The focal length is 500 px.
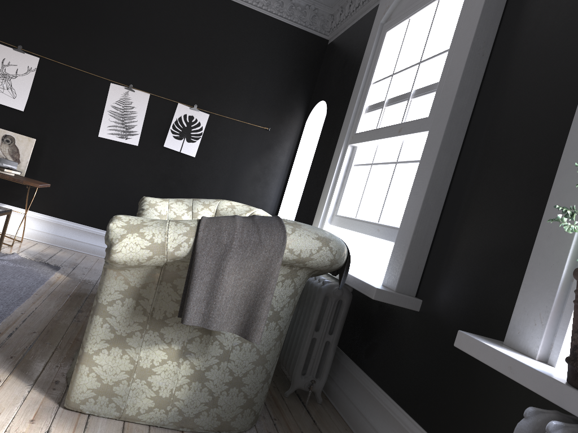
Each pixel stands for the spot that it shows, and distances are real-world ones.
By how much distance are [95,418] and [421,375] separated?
1.62 meters

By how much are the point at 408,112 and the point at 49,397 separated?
9.08 ft

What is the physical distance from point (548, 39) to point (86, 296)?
3.78m

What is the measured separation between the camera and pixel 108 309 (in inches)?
89.6

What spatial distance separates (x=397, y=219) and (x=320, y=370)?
1.15 meters

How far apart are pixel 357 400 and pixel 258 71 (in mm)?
4560

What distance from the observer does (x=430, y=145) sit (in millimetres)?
2944

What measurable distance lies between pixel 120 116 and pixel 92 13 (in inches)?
47.8

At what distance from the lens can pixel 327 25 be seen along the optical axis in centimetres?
653

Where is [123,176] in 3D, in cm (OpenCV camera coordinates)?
(-203, -62, 612)

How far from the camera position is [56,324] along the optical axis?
3.37 m

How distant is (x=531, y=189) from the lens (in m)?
2.25

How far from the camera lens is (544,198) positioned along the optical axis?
216cm

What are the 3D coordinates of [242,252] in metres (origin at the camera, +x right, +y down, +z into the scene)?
(-0.20, 0.12, 2.18)

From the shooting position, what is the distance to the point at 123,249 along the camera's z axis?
2068 millimetres

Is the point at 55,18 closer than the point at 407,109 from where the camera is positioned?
No

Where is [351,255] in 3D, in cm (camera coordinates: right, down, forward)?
(58, 27, 463)

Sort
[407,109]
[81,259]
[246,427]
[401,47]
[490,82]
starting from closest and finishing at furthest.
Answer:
[246,427] < [490,82] < [407,109] < [401,47] < [81,259]

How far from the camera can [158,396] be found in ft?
7.75

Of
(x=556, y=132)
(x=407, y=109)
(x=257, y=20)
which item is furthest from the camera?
(x=257, y=20)

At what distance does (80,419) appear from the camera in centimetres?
226

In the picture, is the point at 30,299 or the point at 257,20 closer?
the point at 30,299

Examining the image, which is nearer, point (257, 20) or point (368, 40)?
point (368, 40)
